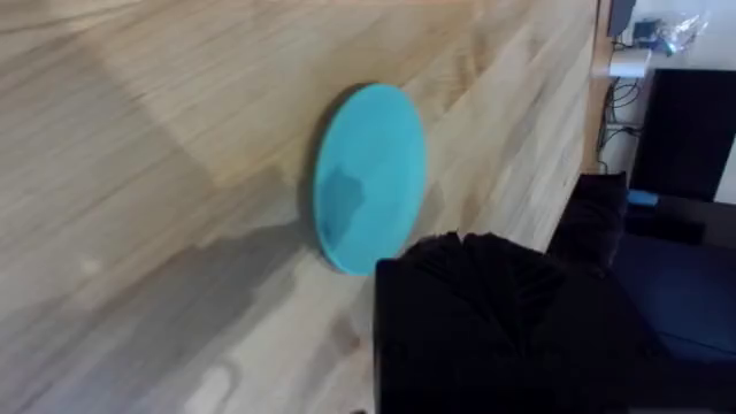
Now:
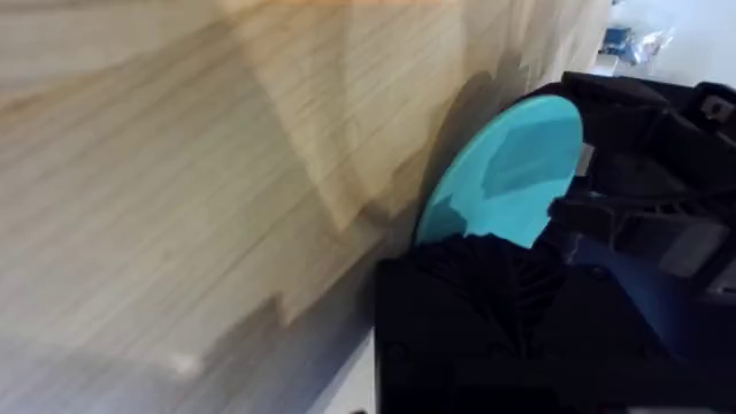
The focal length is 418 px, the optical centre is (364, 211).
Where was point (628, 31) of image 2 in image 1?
[658, 22]
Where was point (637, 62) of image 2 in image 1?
[673, 52]
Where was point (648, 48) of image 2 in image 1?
[682, 37]
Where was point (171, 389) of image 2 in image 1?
[50, 286]
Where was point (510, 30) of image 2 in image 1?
[403, 34]
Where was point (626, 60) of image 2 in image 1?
[658, 53]
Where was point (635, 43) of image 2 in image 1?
[667, 33]
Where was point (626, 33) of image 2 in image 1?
[655, 25]
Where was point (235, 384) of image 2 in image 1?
[114, 298]
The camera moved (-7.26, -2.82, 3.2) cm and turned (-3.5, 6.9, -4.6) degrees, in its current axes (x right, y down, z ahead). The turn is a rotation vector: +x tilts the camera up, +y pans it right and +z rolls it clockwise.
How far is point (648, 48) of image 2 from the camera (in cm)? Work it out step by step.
Match in image 1: (682, 37)
Lens distortion: small
Corrected for the turn = (682, 37) rotated by (3.5, -6.9, 4.6) degrees = (628, 45)
Parallax in x = 628 - 648 = -20 px
Pixels from centre = 628 - 364 = 264 px
Depth = (focal length * move right - pixels from centre * move ahead) / parallax = (418 * (-7.26) - 264 * 3.2) / (-20) = (-3034.68 - 844.8) / (-20) = -3879.48 / (-20) = 194.0 cm
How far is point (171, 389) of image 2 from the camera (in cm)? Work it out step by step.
Match in image 1: (50, 286)
Lens distortion: small
Corrected for the turn = (50, 286) rotated by (3.5, -6.9, 4.6) degrees = (-39, 237)
Parallax in x = -39 - 171 = -210 px
Pixels from centre = -39 - 364 = -403 px
Depth = (focal length * move right - pixels from centre * move ahead) / parallax = (418 * (-7.26) - (-403) * 3.2) / (-210) = (-3034.68 - (-1289.6)) / (-210) = -1745.08 / (-210) = 8.3 cm
